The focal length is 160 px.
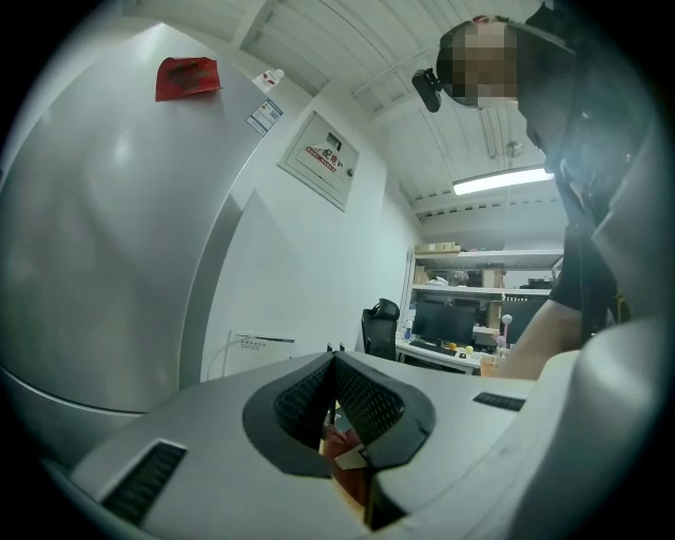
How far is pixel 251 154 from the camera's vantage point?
0.308m

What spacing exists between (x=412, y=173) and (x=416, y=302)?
1855 mm

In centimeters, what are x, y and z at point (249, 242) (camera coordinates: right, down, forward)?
(-35.9, -11.9, 59.4)

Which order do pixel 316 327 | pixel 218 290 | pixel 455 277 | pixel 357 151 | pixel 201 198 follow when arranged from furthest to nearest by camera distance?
pixel 455 277, pixel 357 151, pixel 316 327, pixel 218 290, pixel 201 198

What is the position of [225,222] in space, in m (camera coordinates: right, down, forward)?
(-0.549, -0.242, 0.666)

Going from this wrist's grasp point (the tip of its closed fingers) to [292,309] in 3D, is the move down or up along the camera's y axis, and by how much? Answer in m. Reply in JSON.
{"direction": "down", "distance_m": 0.128}

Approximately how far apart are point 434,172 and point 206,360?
2740 millimetres

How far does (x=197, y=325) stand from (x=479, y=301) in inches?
113.04

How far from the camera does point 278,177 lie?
662mm

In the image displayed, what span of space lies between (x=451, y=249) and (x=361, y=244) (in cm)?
132.8

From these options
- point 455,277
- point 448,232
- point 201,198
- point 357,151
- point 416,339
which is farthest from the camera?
point 448,232

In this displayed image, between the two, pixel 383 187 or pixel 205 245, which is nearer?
pixel 205 245

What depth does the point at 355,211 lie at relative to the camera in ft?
3.358

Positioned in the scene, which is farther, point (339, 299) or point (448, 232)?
point (448, 232)

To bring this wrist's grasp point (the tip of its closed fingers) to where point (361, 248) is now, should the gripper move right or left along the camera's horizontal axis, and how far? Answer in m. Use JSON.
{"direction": "right", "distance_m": 0.150}

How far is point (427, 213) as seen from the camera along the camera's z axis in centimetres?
255.8

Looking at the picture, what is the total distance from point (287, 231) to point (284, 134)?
536mm

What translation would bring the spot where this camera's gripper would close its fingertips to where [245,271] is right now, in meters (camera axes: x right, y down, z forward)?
(-0.377, -0.053, 0.475)

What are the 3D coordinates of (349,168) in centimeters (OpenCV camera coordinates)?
(8.1, -70.9, 98.0)

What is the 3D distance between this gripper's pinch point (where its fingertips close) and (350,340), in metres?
0.982

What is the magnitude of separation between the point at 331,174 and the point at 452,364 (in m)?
1.603

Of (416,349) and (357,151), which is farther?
(416,349)

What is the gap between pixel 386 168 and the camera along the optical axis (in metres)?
1.336

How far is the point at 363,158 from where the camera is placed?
109.2 centimetres

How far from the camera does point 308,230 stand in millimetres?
782

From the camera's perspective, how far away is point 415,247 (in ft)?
6.549

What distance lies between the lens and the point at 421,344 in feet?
4.466
